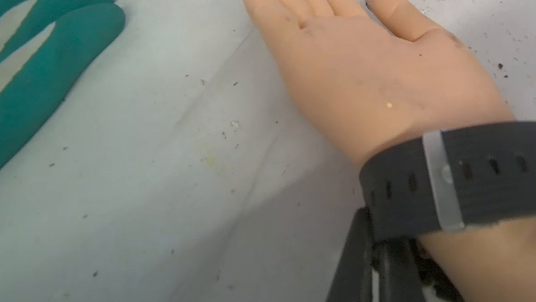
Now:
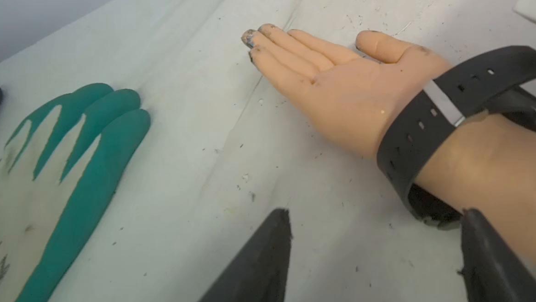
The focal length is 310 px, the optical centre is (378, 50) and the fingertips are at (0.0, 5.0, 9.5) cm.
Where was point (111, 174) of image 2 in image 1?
[60, 76]
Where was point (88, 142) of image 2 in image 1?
[37, 28]
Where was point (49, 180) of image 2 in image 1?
out of view
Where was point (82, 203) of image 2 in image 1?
[15, 104]
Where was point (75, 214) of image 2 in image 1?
[4, 116]
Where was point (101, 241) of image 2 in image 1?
[35, 158]
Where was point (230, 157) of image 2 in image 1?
[218, 94]
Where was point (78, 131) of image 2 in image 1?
[26, 11]
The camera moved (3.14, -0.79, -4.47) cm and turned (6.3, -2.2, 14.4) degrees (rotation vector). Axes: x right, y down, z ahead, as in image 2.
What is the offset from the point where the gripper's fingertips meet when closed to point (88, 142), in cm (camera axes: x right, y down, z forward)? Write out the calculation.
In image 1: (37, 28)
Lens distortion: small
Corrected for the turn = (37, 28) rotated by (-6.3, 2.2, -14.4) degrees = (67, 144)
Shift in x = 67 - 88 = -21 px
Pixels from centre = 67 - 378 = -311 px
Depth = (focal length × move right - pixels from centre × move ahead) / shift = (310 × 3.14 - (-311) × (-4.47)) / (-21) = (973.4 - 1390.17) / (-21) = -416.77 / (-21) = 19.8 cm
Right of the camera ≈ -18.6 cm
Down from the camera ≈ 5.6 cm
Offset = (right, down, depth) - fingertips = (-18.6, 5.6, 19.8) - (0.0, 5.0, 9.5) = (-18.6, 0.6, 10.3) cm
Would the fingertips close on that exact spot? no
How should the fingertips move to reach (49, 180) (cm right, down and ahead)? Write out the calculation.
In image 1: out of view, so can't triangulate
Depth by eye ≈ 19.3 cm
Right of the camera ≈ -20.6 cm
Down from the camera ≈ 7.6 cm
Offset = (right, down, depth) - fingertips = (-20.6, 7.6, 19.3) - (0.0, 5.0, 9.5) = (-20.6, 2.6, 9.8) cm
Would the fingertips close on that exact spot? no
